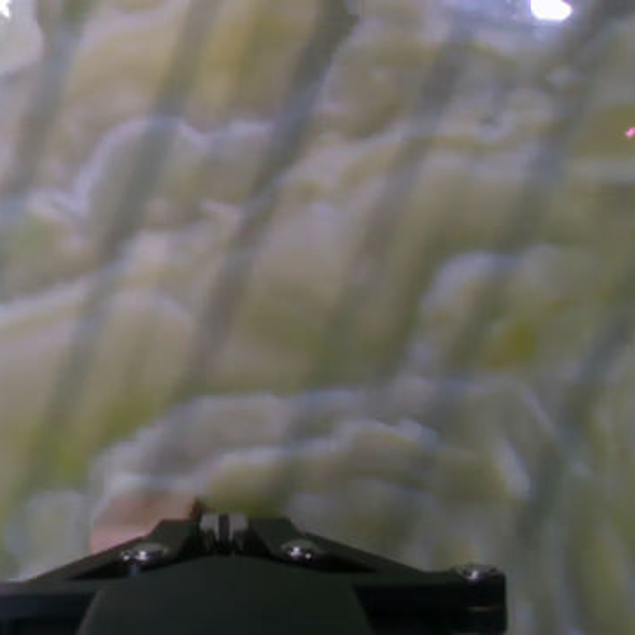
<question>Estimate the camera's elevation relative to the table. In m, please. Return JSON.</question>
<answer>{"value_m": 0.265}</answer>
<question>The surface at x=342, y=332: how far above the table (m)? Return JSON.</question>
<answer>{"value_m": 0.000}</answer>
